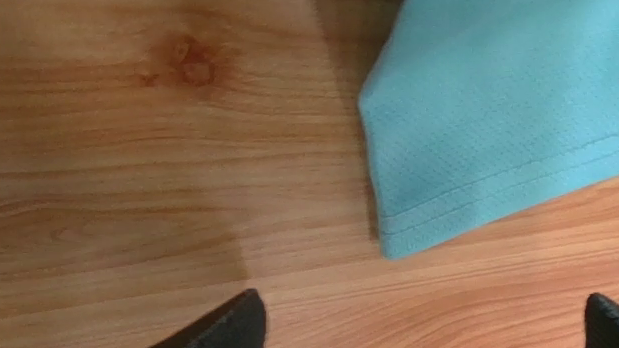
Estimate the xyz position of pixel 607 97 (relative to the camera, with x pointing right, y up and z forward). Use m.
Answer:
(0.078, 0.020, 0.161)

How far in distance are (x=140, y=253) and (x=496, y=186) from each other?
87mm

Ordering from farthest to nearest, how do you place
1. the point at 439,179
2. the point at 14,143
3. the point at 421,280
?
1. the point at 421,280
2. the point at 439,179
3. the point at 14,143

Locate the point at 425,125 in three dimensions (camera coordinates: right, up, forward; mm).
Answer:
(27, 11, 149)

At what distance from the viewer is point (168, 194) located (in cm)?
14.4

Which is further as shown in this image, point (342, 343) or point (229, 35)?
point (342, 343)

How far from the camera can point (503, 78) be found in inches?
5.88

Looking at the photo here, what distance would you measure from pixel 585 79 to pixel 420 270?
0.07 metres

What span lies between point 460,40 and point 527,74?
0.069 ft

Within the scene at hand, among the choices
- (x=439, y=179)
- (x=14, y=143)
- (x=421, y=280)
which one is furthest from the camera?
(x=421, y=280)

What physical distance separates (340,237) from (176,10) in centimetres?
6.5

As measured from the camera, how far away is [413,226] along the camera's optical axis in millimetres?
161

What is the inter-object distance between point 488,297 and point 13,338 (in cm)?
12.2

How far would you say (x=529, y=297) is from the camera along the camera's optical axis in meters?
0.19

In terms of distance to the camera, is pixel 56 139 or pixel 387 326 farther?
pixel 387 326

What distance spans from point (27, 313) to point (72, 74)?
0.176 feet

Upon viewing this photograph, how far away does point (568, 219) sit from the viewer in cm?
18.3

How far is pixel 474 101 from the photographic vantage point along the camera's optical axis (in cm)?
15.0

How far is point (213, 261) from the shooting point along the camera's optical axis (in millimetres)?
154

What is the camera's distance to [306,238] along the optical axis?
0.16 m

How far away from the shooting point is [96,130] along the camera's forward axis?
13.3cm

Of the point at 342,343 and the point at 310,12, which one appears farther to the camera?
the point at 342,343

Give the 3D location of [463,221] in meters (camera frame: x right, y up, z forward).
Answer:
(0.040, -0.012, 0.166)
